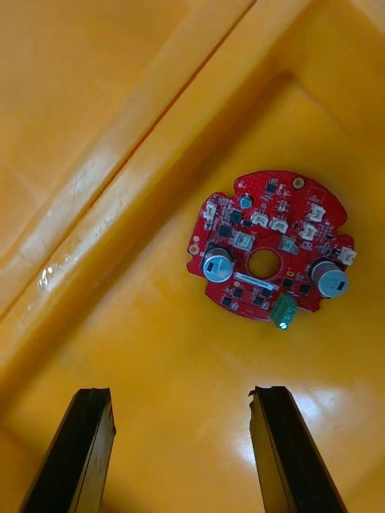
Depth estimate for the round red circuit board at 273,248, please.
Options: 10.5 in | 7.2 in
Answer: 7.2 in
Width across the round red circuit board at 273,248, please.
Options: 3.6 in | 7.8 in
Answer: 3.6 in
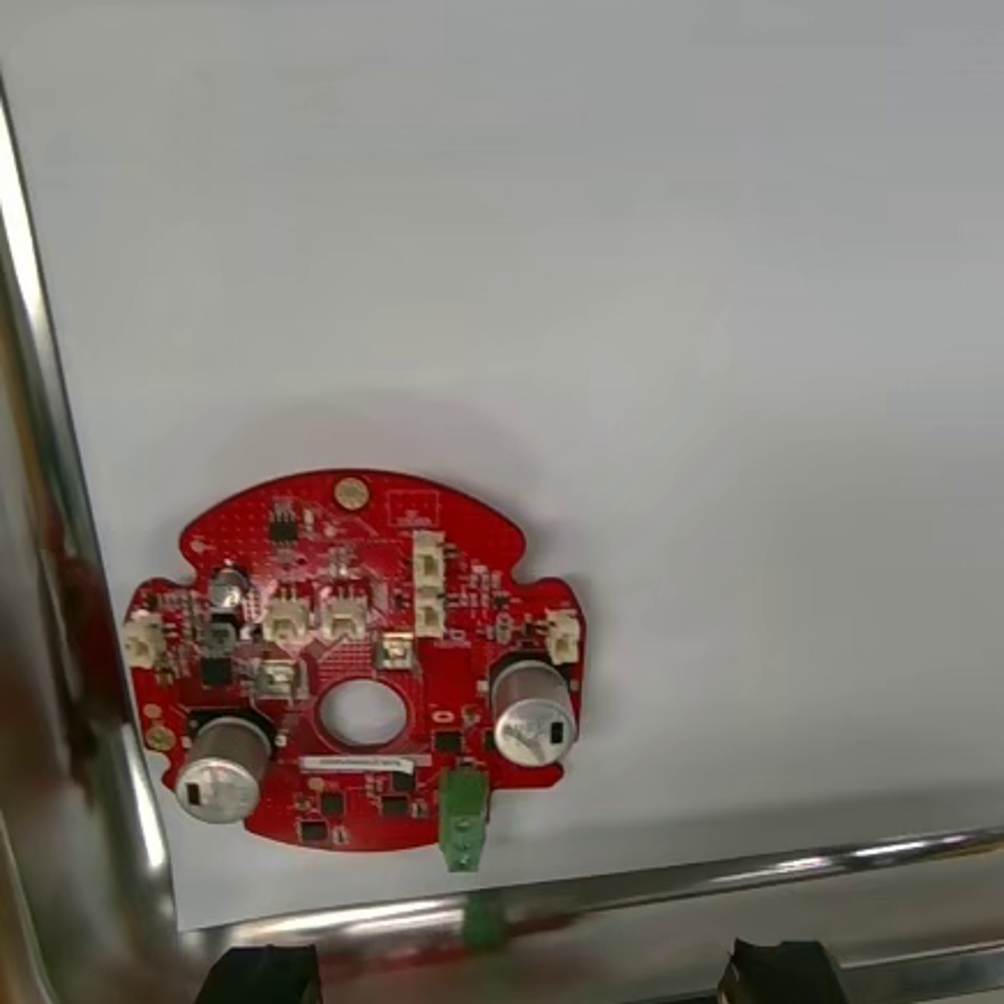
Depth estimate for the round red circuit board at 349,661, please.
Options: 15.1 in | 7.2 in
Answer: 7.2 in
